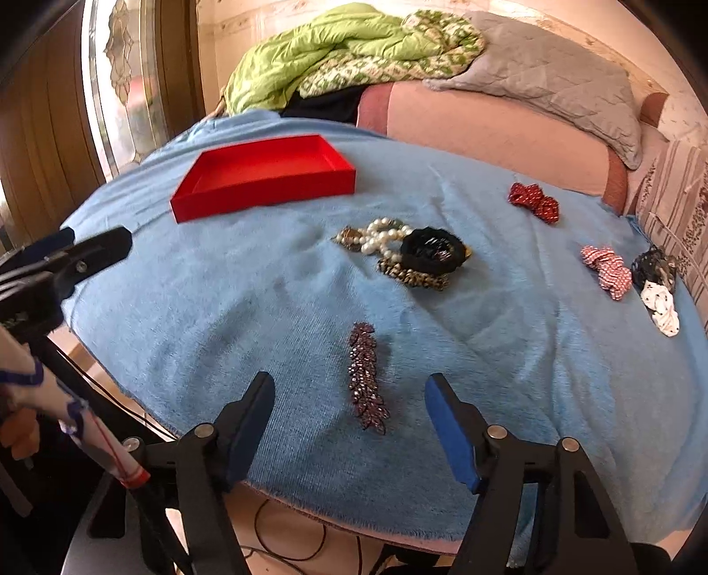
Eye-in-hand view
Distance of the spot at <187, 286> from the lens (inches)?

8.1

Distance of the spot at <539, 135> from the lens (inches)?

17.9

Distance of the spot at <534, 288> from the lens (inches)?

8.5

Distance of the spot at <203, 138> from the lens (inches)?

21.8

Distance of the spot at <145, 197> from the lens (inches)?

13.7

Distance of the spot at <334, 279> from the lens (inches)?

8.3

